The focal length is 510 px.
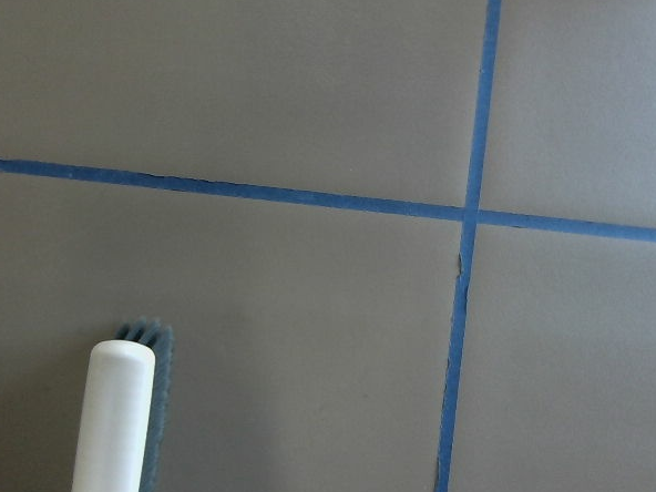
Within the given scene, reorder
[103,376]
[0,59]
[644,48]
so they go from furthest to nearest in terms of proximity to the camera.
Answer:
1. [644,48]
2. [0,59]
3. [103,376]

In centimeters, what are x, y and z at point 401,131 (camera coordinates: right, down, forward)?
(5.3, -8.3, 37.2)

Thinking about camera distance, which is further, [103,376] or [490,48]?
[490,48]

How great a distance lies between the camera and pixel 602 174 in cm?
37.9

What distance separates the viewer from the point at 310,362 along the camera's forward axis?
368mm

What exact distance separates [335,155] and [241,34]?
109mm

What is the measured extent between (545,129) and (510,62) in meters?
0.06

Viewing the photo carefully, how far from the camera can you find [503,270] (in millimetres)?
375

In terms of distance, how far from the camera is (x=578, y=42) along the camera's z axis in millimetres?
378

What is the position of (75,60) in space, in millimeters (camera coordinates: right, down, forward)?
(-178, -131, 360)

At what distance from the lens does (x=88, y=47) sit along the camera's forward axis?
36.1 centimetres

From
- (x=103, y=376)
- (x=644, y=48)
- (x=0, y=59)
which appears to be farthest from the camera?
(x=644, y=48)

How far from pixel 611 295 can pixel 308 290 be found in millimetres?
223

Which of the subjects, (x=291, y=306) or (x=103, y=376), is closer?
(x=103, y=376)

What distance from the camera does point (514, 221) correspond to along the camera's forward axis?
376 mm

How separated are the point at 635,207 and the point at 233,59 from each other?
0.31m

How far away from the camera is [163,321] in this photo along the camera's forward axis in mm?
363

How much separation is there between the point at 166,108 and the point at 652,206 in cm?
36.2

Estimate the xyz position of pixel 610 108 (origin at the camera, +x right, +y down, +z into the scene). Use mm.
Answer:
(208, -102, 379)

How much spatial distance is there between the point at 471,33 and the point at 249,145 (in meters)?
0.18

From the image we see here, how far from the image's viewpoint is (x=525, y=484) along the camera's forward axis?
0.38 metres

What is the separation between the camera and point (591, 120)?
379 mm
